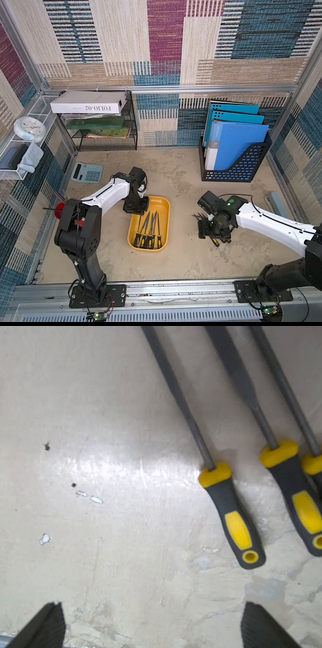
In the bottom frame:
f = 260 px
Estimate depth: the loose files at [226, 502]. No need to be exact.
0.13 metres.
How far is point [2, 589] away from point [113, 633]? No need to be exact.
0.09 metres.
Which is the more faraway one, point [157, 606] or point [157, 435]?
Point [157, 606].
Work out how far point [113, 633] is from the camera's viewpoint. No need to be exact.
0.21 metres.
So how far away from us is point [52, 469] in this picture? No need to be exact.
0.15 metres.
